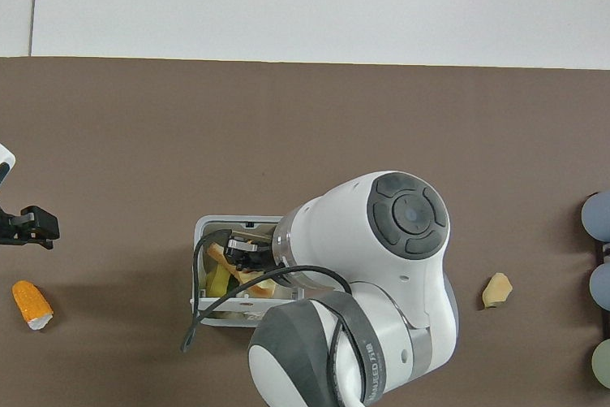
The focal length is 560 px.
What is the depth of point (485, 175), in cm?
90.2
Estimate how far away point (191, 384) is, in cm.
85.7
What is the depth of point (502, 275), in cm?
87.8
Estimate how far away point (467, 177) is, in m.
0.903
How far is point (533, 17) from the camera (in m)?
0.956
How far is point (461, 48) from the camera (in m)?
0.940
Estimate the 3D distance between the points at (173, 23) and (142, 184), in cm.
28.4
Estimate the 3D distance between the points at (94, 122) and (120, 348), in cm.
37.3
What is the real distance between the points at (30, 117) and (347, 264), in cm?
69.3
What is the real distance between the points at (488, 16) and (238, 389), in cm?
75.8
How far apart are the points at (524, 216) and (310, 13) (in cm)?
49.3
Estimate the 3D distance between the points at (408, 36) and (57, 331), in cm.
75.5
